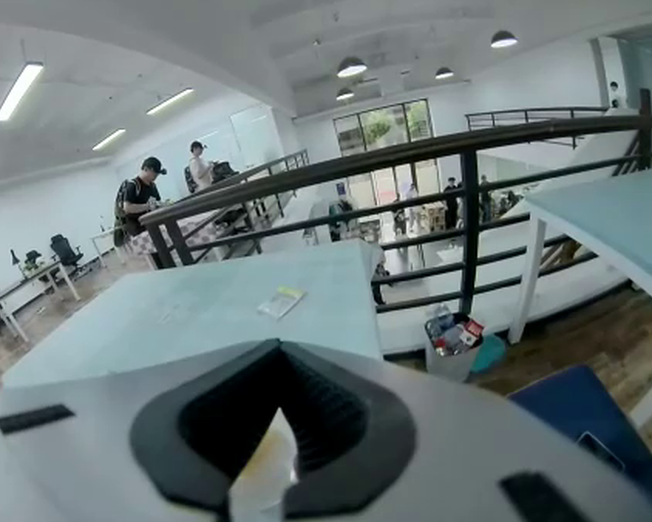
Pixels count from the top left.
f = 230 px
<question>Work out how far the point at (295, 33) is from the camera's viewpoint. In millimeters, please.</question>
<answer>Approximately 3052 mm.</answer>
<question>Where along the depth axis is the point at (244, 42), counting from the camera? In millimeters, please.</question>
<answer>The camera is 2270 mm from the point at (244, 42).</answer>
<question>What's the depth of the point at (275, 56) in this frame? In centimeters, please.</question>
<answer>Around 363.1 cm.</answer>
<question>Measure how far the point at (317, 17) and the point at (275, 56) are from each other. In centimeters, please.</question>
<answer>Approximately 128.5 cm.</answer>
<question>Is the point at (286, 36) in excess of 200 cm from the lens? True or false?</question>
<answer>true</answer>
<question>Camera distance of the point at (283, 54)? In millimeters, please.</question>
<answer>Maybe 3679 mm.</answer>
